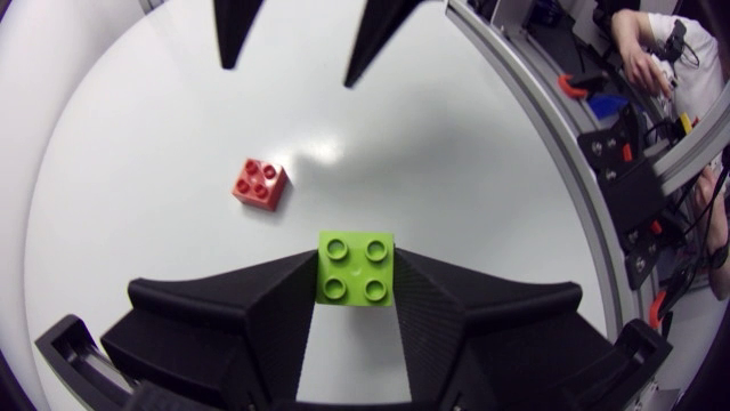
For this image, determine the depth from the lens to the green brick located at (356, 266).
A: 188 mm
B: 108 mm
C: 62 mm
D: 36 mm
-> B
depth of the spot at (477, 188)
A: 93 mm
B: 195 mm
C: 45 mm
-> B
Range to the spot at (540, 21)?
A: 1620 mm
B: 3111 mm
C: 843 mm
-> A
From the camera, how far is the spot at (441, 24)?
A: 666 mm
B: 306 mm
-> B
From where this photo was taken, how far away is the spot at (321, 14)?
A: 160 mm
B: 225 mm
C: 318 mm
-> C
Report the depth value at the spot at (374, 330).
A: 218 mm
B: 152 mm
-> B
